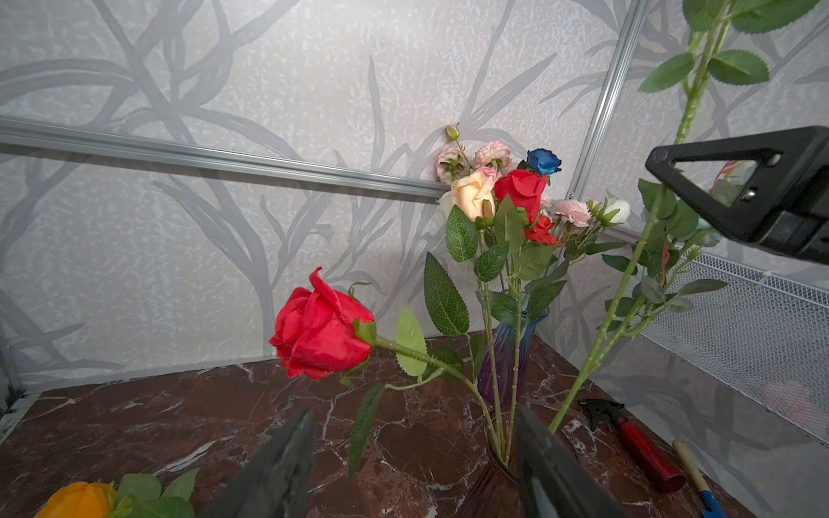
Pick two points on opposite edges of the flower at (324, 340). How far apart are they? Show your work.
True size ~ 5.2 cm
Edges: (285, 304), (353, 366)
Size in pixels = sqrt((353 - 285)**2 + (366 - 304)**2) = 92 px
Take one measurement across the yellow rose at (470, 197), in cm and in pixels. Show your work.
True size ~ 6.3 cm
Edges: (442, 209), (492, 189)
Size in pixels = sqrt((492 - 442)**2 + (209 - 189)**2) = 54 px
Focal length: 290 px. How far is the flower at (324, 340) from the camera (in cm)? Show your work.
Distance = focal length * true size / size in pixels = 290 * 5.2 / 92 = 16.4 cm
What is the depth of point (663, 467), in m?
0.523
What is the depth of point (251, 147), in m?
0.517
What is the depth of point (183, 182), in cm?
49.3
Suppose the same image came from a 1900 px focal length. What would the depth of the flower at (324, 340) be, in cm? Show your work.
Distance = focal length * true size / size in pixels = 1900 * 5.2 / 92 = 107.4 cm
